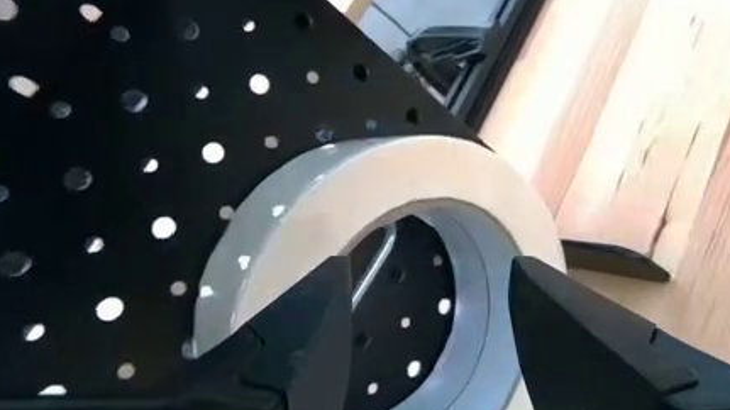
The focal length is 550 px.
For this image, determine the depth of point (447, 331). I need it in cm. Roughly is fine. It's roughly 20 centimeters from the lens.
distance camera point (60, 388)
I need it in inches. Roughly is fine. Close to 6 inches.
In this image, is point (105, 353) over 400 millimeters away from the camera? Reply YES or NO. NO
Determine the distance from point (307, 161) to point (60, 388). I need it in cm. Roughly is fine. About 9 centimeters apart.
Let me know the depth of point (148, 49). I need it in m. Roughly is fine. Around 0.15 meters.
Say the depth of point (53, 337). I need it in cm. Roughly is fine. About 15 centimeters from the camera.
